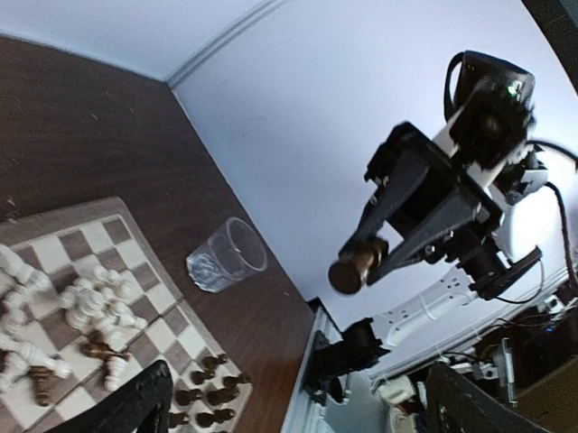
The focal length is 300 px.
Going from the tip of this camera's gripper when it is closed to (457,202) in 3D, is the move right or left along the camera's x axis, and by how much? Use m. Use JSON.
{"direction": "right", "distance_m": 0.091}

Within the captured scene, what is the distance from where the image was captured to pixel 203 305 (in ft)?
1.221

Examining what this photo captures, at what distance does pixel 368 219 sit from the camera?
16.3cm

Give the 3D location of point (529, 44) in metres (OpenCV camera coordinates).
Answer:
(0.584, -0.455, 0.517)

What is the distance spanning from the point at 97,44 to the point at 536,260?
854mm

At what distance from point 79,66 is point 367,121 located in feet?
1.985

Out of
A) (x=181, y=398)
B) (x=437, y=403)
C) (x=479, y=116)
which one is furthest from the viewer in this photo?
(x=181, y=398)

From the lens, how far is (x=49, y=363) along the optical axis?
15.2 cm

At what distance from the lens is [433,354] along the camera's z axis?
72.7cm

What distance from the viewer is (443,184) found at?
0.176m

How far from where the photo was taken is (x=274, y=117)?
2.375 feet

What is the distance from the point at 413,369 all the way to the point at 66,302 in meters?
0.821

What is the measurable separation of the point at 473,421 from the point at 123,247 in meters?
0.337

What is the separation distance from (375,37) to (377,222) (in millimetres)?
665

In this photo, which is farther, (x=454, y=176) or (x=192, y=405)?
(x=192, y=405)

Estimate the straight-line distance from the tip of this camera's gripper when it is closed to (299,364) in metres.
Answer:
0.421

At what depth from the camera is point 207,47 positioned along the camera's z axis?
0.672 meters

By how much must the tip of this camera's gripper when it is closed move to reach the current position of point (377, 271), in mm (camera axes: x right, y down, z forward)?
(40, -29, 58)

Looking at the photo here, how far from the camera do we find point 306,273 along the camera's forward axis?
2.530 ft

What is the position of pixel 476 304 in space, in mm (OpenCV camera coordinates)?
(473, 209, 692)

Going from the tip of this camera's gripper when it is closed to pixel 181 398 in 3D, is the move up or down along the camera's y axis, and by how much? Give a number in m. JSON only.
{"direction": "down", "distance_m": 0.117}

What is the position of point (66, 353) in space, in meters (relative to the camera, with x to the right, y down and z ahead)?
(-0.179, 0.099, 0.175)

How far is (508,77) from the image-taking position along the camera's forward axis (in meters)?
0.108

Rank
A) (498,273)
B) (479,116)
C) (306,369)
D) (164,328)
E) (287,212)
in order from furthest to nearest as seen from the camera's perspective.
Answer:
(287,212), (306,369), (498,273), (164,328), (479,116)

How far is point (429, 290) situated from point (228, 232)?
360mm

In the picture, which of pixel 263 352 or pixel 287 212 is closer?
pixel 263 352

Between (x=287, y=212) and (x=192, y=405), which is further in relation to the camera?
(x=287, y=212)
